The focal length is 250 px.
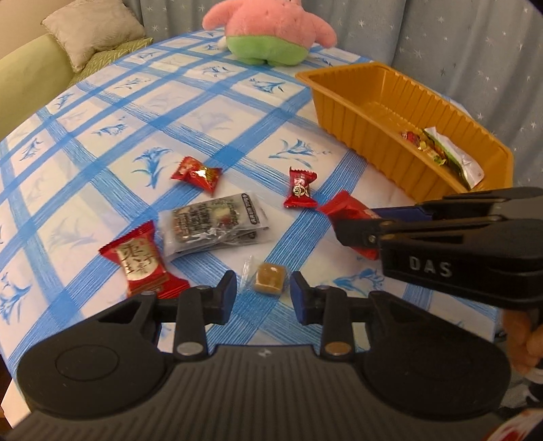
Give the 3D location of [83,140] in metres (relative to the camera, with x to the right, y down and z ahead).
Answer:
(-0.259, -0.107, 0.284)

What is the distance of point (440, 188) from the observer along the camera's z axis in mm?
193

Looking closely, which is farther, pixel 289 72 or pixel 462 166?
pixel 289 72

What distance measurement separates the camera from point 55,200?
8.66 inches

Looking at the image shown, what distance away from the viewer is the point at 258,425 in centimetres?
3.6

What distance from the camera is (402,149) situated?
0.208 m

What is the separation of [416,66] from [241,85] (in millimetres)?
558

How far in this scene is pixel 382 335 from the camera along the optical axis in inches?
2.51

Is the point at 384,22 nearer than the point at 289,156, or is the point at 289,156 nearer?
the point at 289,156

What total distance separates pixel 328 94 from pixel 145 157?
0.214m

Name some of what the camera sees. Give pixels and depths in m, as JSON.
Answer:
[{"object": "brown candy", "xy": [270, 278], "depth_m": 0.178}, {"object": "tabletop", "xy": [210, 112], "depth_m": 0.324}]

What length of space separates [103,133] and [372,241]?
354mm

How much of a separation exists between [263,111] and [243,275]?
0.237m

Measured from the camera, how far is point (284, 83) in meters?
0.386

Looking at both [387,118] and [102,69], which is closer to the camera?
[387,118]

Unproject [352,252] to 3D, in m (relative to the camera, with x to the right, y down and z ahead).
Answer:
(0.077, 0.033, 0.208)

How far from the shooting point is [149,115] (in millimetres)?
317

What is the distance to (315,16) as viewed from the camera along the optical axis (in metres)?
0.370
